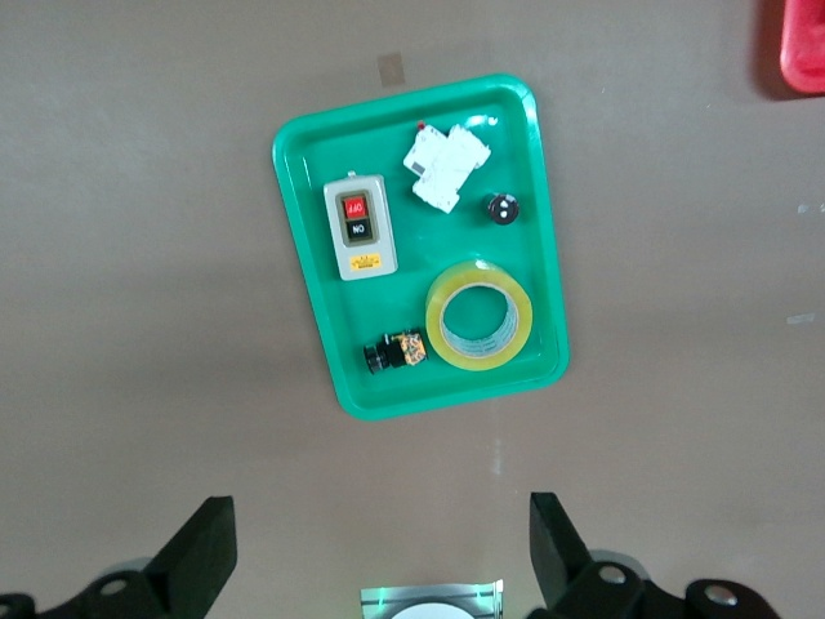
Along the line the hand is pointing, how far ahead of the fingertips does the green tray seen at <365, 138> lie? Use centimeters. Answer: The green tray seen at <365, 138> is 36.8 centimeters ahead.
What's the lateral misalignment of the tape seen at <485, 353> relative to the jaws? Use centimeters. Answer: From here, 8.4 centimeters right.
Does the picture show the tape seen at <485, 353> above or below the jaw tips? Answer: In the picture, the tape seen at <485, 353> is above the jaw tips.
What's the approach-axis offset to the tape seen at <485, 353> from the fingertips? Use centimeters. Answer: About 37.4 centimeters, forward only.
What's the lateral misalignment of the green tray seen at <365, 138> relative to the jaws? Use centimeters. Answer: That's 4.3 centimeters left.
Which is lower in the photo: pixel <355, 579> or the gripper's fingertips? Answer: Pixel <355, 579> is lower in the photo.
